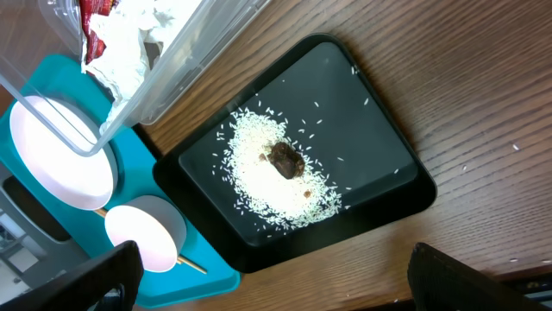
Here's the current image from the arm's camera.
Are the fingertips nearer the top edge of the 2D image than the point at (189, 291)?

yes

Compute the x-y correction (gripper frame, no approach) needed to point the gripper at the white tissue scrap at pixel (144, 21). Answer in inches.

left 4.8, up 3.0

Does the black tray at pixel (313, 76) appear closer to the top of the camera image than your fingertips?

yes

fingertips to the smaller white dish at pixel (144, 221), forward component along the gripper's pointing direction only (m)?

0.231

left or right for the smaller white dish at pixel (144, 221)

left

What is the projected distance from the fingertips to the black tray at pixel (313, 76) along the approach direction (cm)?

20.5

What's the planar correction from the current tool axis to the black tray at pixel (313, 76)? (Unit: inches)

right 1.5, up 1.1

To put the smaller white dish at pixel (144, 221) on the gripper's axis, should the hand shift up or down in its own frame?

down

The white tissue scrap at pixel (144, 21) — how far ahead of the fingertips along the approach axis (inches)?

8.4

